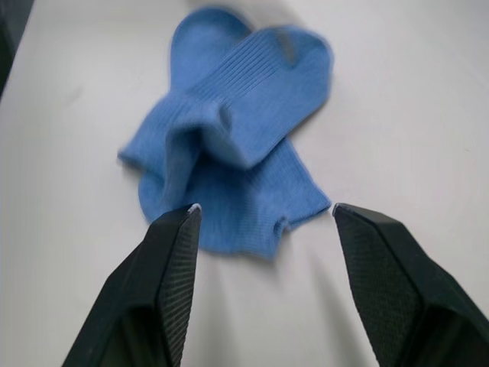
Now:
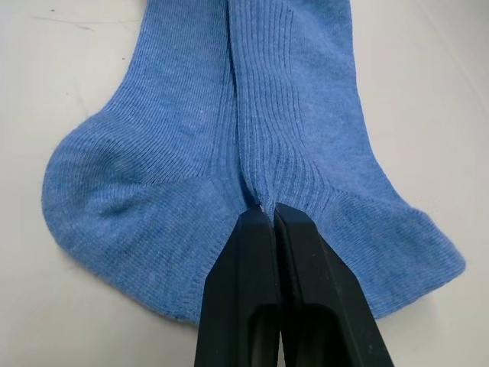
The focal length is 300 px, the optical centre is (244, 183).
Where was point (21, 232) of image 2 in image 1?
[131, 202]
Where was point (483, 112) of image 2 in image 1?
[487, 94]
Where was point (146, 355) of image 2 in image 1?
[201, 265]
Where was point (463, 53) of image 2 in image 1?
[465, 49]
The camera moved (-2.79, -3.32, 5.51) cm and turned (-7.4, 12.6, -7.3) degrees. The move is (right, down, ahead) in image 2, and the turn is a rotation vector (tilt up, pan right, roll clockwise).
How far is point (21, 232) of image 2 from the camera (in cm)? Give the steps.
Same point in image 1: (131, 202)
Lens distortion: small
Without the rotation = (131, 202) rotated by (7.4, -12.6, 7.3) degrees = (48, 142)
Shift in y = 142 - 232 = -90 px
Pixels from centre = 142 - 183 = -41 px
Depth = (focal length * move down - pixels from centre * move ahead) / shift = (300 * (-3.32) - (-41) * 5.51) / (-90) = (-996 - (-225.91)) / (-90) = -770.09 / (-90) = 8.6 cm
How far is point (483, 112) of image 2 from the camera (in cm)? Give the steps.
Same point in image 1: (487, 94)
Lens distortion: small
Without the rotation = (487, 94) rotated by (7.4, -12.6, 7.3) degrees = (410, 91)
Shift in x = 410 - 483 = -73 px
Pixels from centre = 410 - 244 = 166 px
Depth = (focal length * move right - pixels from centre * move ahead) / shift = (300 * (-2.79) - 166 * 5.51) / (-73) = (-837 - 914.66) / (-73) = -1751.66 / (-73) = 24.0 cm
